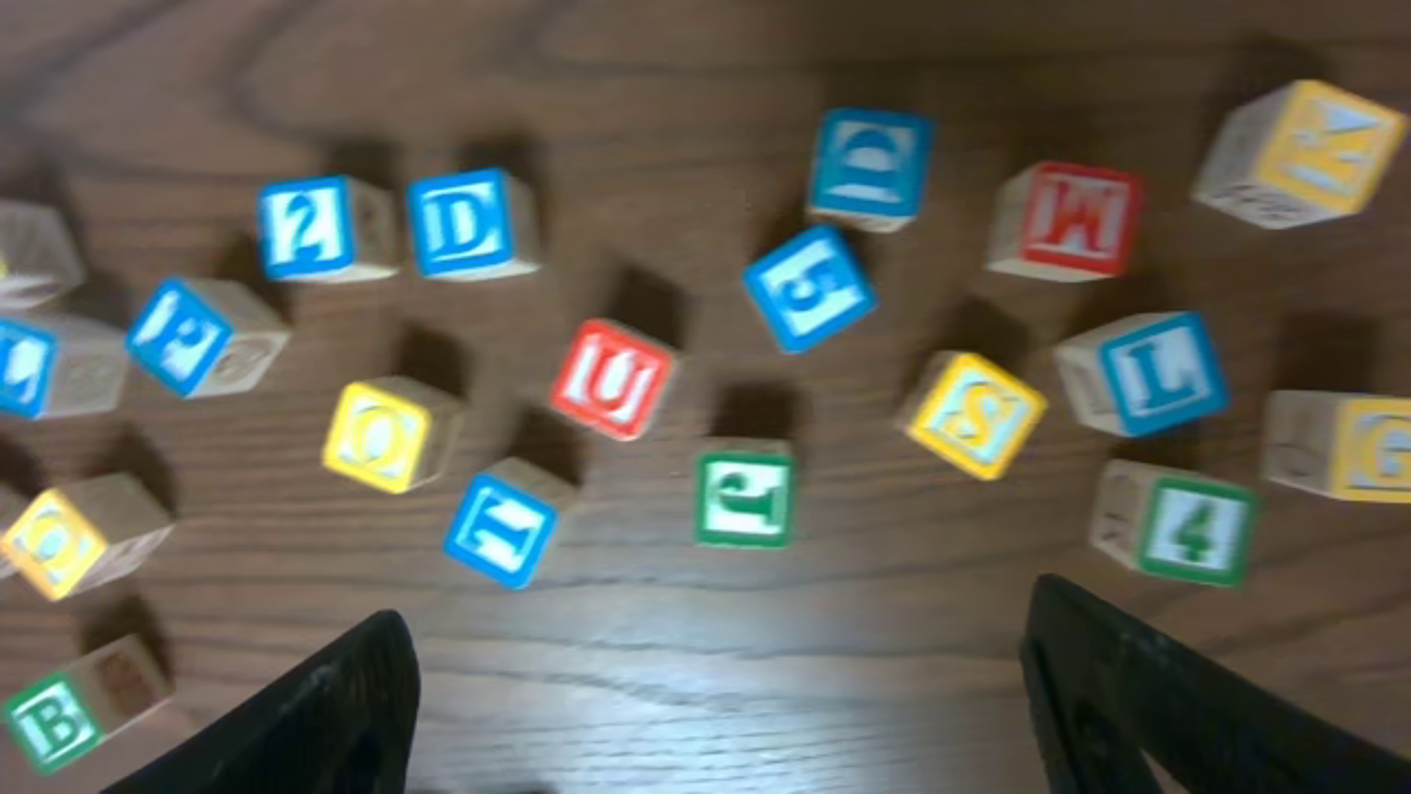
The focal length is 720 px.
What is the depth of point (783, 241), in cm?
24.6
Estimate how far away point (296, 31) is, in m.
0.26
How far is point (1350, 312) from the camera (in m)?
0.23
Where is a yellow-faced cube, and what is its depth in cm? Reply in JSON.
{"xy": [973, 411], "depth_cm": 21.6}
